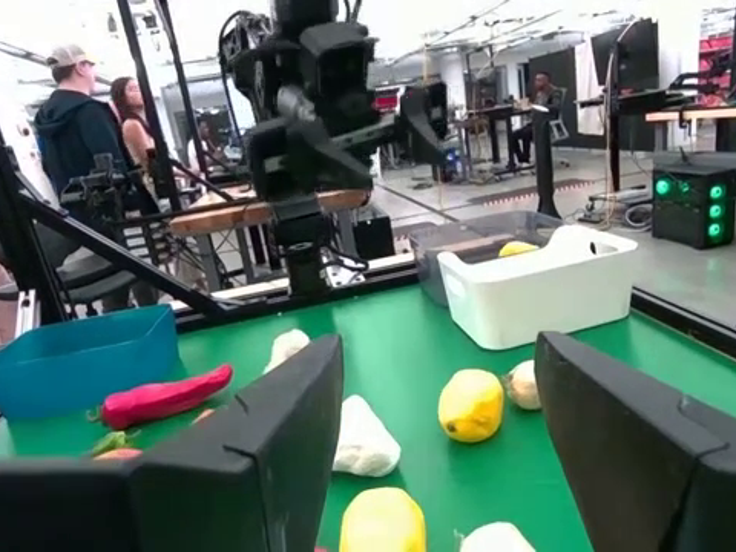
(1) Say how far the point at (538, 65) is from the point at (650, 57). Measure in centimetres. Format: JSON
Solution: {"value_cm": 126.5}
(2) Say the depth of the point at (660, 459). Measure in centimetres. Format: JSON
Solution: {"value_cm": 6.2}
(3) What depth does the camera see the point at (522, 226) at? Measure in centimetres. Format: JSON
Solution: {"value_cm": 78.5}
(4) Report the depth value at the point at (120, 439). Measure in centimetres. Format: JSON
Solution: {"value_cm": 45.1}
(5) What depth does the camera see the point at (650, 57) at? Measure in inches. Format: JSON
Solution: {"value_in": 133.4}
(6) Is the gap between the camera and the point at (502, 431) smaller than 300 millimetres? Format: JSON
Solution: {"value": false}
